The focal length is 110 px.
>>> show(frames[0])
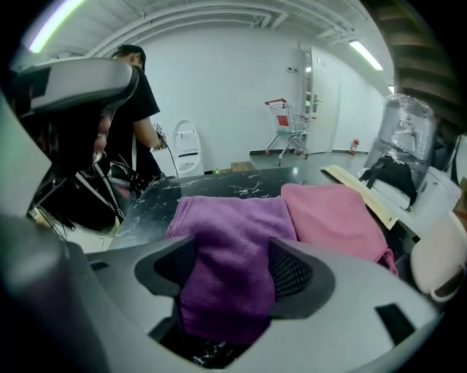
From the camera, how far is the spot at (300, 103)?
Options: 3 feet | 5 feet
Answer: 5 feet
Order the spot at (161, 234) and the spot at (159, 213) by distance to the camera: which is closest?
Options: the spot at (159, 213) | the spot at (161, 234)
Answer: the spot at (161, 234)
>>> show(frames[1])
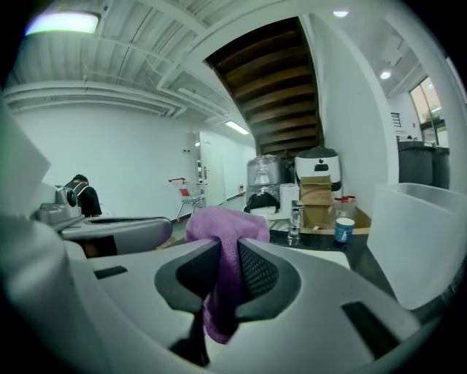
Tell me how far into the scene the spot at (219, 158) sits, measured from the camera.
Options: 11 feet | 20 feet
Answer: 11 feet
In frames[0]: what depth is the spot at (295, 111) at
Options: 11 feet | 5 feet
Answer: 5 feet
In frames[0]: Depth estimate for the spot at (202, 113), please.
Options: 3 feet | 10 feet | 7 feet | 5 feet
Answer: 5 feet
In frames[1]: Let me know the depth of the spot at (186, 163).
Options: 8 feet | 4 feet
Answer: 8 feet
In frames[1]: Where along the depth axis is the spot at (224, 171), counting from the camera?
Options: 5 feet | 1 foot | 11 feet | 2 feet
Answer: 11 feet
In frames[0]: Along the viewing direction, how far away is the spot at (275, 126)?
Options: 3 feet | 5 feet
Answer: 5 feet
